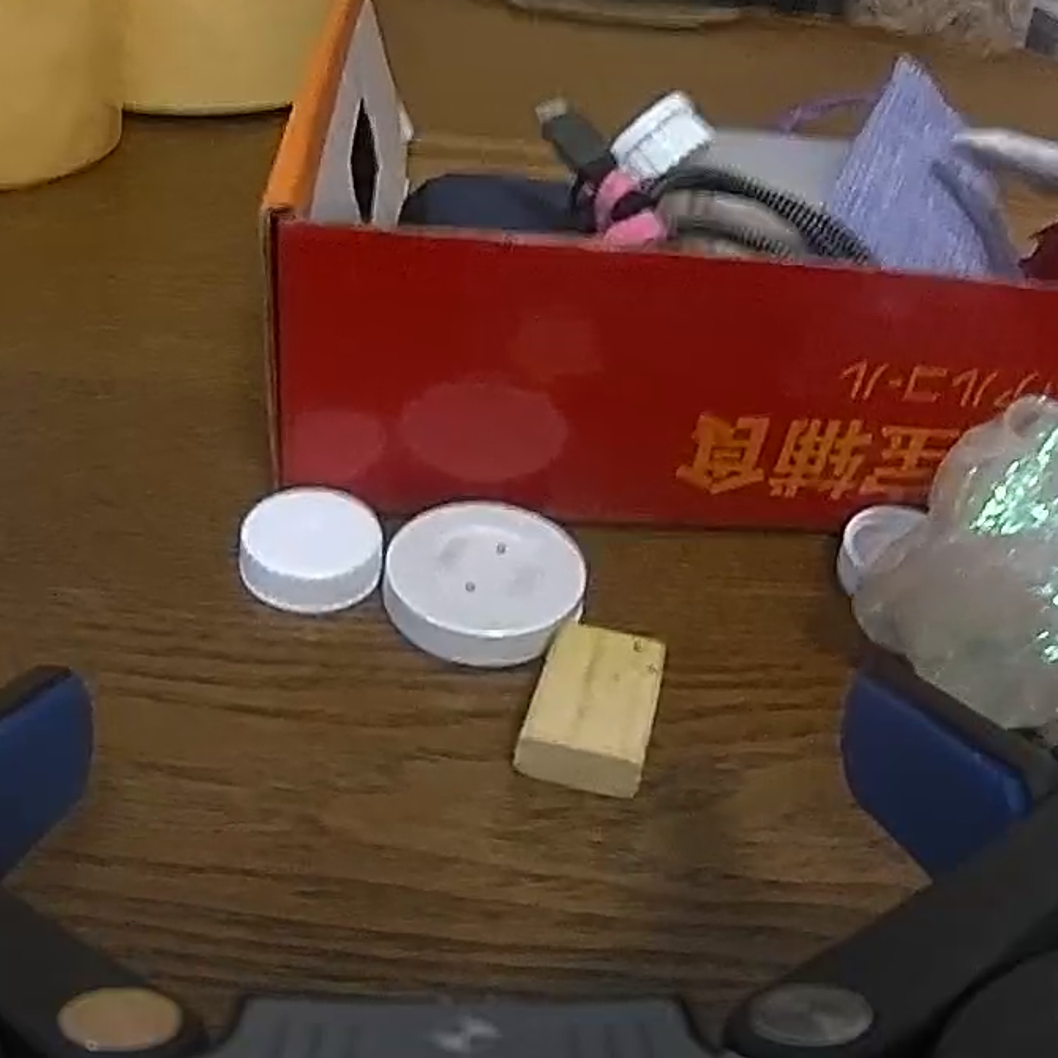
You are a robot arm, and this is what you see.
[request] Sweeping across the picture rightward, which of the white cap seen at (313, 553) or the white round disc gets touched last?
[reply] The white round disc
[request] If the camera pans right, will the white cap seen at (313, 553) drift toward the middle of the frame?
[reply] No
